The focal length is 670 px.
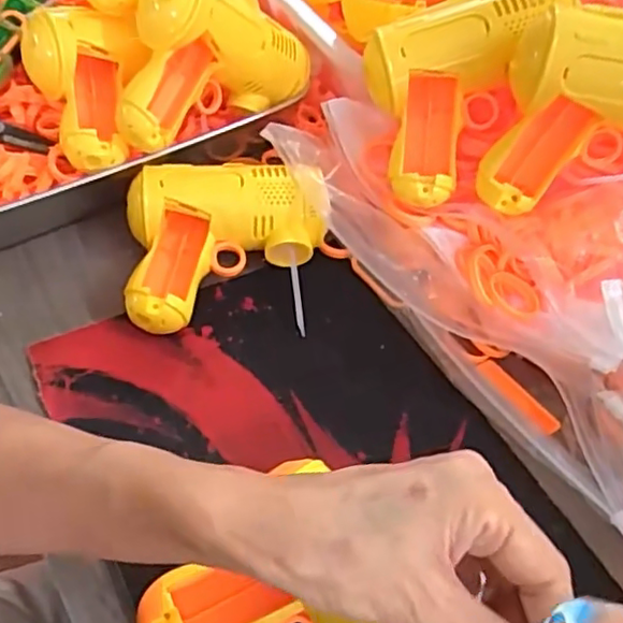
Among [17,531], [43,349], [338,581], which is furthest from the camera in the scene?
[43,349]

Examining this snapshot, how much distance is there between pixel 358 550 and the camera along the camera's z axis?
0.22 metres

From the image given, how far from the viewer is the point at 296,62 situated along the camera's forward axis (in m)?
0.49

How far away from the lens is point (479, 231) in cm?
44.0

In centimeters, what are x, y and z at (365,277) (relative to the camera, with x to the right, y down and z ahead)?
(3.9, -2.4, 47.6)

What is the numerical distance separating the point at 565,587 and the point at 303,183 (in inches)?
11.66

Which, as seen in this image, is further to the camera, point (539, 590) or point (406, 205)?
point (406, 205)

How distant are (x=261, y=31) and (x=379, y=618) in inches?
14.92

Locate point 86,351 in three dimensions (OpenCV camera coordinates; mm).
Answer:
(-142, 25, 417)

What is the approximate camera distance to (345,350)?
43.9 centimetres

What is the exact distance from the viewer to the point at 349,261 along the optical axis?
18.91 inches

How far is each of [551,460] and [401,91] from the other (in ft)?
0.81

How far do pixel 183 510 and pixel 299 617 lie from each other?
0.403 feet

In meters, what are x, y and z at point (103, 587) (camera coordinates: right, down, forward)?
(-0.107, 0.142, 0.338)

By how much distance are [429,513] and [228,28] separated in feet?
1.11

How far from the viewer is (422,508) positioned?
0.742 feet

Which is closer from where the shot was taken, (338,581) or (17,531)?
(338,581)

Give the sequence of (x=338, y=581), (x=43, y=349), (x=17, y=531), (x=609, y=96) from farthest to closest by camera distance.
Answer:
(x=43, y=349), (x=609, y=96), (x=17, y=531), (x=338, y=581)

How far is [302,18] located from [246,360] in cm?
27.3

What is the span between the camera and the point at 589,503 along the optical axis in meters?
0.39

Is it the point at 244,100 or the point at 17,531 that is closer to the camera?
the point at 17,531

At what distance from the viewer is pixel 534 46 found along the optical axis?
1.240ft

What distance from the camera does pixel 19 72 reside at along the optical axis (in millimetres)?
481
